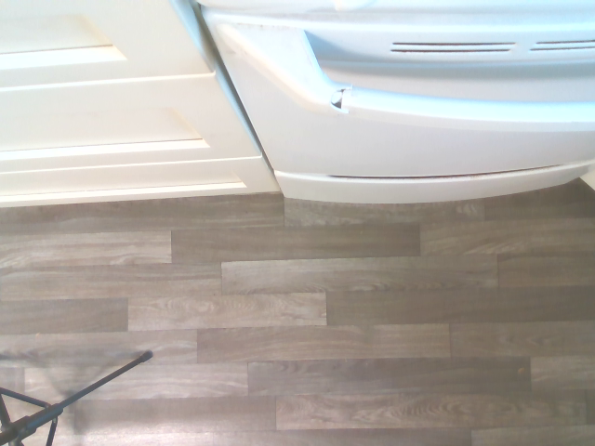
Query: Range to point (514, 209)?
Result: 1132 millimetres
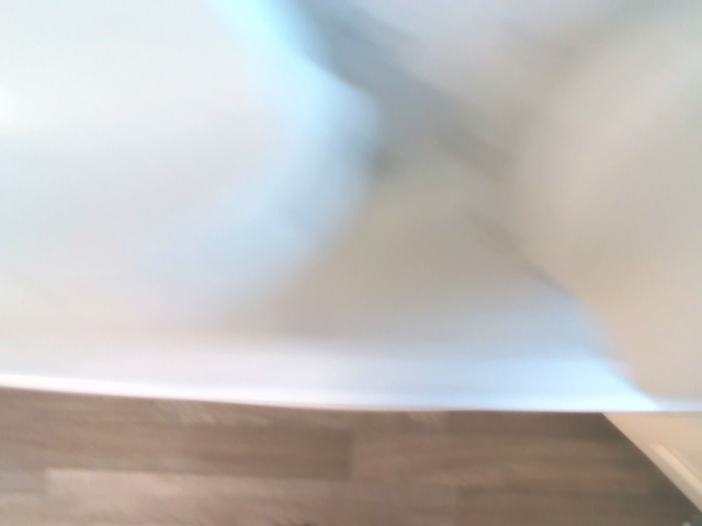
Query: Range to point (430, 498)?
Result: 911 millimetres
